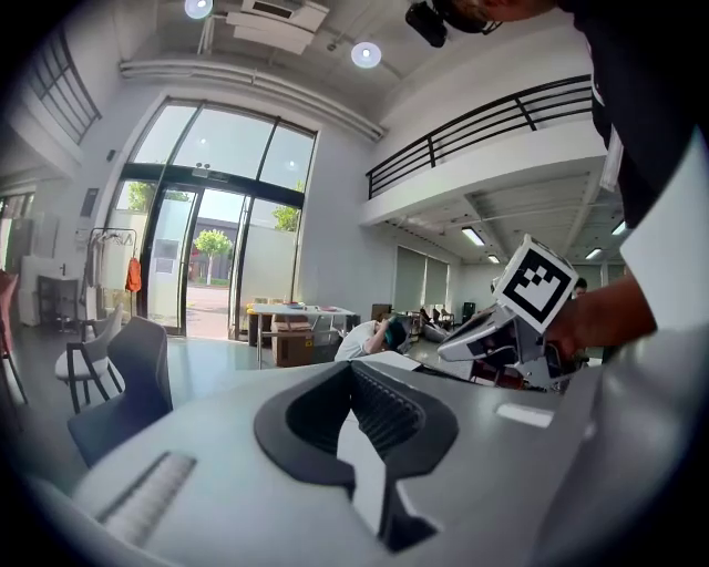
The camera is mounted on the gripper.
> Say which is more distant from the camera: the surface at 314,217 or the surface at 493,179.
the surface at 314,217
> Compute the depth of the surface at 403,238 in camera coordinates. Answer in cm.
440 cm
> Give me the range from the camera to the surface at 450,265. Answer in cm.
578 cm
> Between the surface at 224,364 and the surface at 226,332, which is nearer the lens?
the surface at 224,364
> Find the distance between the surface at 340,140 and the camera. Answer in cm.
325 cm
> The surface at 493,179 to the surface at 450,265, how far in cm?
483 cm
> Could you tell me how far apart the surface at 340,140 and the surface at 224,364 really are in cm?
484 cm
